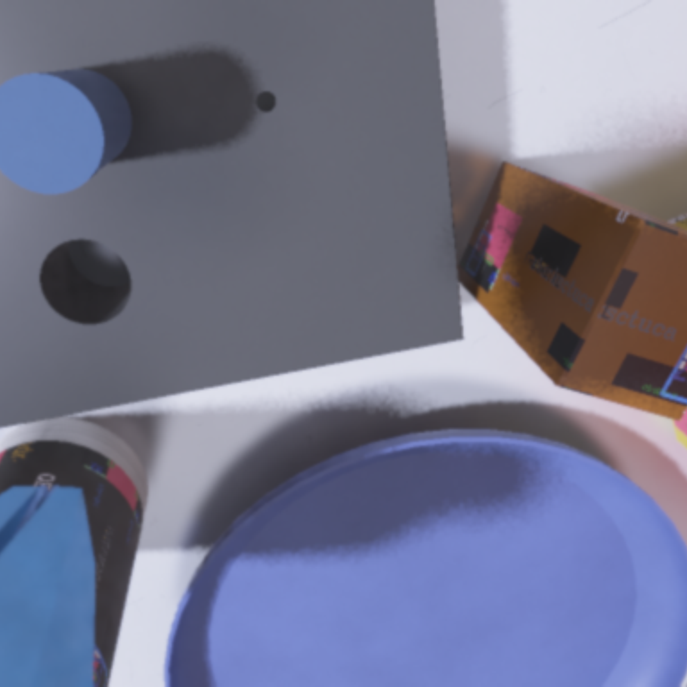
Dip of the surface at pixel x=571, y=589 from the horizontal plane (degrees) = 0
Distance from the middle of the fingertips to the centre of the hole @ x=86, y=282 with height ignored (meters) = 0.019
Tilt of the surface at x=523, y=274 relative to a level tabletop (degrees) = 90
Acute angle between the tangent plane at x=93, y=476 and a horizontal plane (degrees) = 90
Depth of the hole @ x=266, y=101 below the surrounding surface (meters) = 0.006
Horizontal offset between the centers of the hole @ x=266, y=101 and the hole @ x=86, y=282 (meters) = 0.067
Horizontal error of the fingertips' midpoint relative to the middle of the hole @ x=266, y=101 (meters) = 0.052
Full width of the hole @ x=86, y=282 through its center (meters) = 0.024
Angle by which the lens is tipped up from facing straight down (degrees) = 24
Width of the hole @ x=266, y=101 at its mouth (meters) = 0.005
